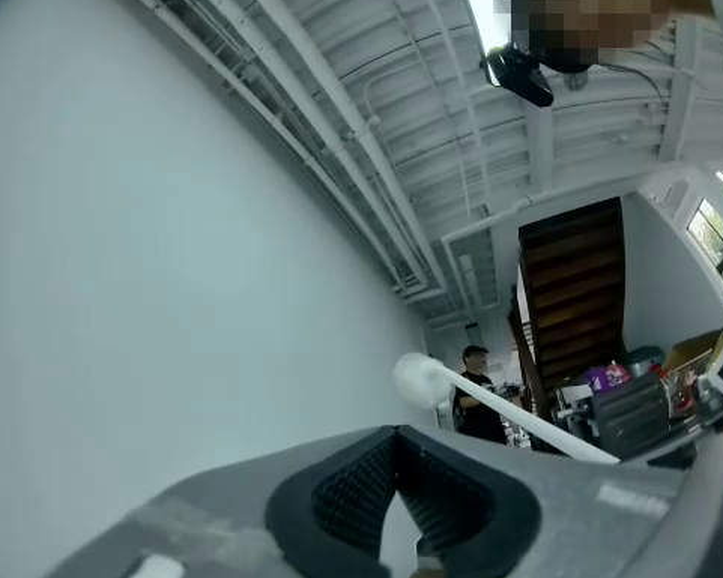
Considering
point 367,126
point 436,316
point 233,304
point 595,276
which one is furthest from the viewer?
point 436,316

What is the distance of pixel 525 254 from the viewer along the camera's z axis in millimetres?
2003

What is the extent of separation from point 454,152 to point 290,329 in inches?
66.45

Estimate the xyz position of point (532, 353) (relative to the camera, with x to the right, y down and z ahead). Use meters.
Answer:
(2.548, 0.941, 2.746)

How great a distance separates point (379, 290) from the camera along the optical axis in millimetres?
2013

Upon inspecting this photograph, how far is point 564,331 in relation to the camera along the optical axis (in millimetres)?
2170

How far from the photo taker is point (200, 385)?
1.708ft

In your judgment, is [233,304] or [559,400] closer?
[233,304]

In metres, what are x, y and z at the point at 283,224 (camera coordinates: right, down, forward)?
(-0.398, -0.330, 1.129)

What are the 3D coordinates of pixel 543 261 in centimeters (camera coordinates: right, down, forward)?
(192.2, -32.9, 198.4)

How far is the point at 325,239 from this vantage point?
146.5cm

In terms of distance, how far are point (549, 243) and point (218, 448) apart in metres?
2.943

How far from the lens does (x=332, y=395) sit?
3.181ft

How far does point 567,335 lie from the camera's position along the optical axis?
6.951 feet

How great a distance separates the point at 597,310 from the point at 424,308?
7.566 feet

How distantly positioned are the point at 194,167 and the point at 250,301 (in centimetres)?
56.0

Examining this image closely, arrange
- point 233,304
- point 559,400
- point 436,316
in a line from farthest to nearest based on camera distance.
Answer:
point 436,316, point 559,400, point 233,304

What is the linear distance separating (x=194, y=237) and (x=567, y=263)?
3.101 metres

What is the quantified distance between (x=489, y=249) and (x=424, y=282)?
888 mm

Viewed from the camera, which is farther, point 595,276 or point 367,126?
point 595,276

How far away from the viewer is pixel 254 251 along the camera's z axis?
896 millimetres

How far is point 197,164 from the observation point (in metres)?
0.744

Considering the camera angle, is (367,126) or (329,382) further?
(367,126)
